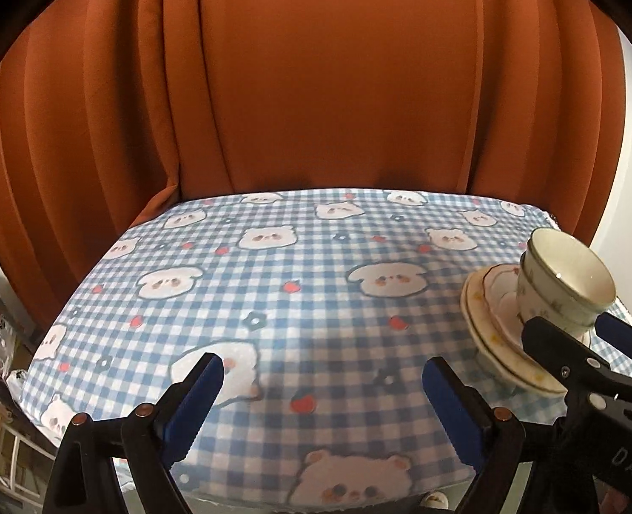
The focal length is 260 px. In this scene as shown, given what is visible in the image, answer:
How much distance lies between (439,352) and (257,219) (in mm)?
385

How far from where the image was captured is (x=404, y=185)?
1.927ft

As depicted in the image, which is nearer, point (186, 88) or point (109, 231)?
point (186, 88)

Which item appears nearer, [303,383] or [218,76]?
[303,383]

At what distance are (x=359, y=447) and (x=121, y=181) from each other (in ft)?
2.34

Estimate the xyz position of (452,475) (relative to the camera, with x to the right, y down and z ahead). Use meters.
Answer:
(0.113, 0.176, 0.136)

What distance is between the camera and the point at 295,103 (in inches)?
17.89

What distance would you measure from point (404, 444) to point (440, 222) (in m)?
0.43

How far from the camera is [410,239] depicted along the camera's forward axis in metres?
0.44

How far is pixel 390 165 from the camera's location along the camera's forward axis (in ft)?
1.83

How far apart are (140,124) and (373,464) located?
749mm

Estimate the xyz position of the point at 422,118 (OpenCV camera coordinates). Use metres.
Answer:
(0.223, -0.301, 0.469)

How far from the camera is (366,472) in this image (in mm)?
149

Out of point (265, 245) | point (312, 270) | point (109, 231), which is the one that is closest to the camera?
point (312, 270)

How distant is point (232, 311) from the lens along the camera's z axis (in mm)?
300

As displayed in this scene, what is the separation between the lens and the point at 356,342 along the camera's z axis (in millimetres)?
259

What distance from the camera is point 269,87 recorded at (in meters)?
0.43
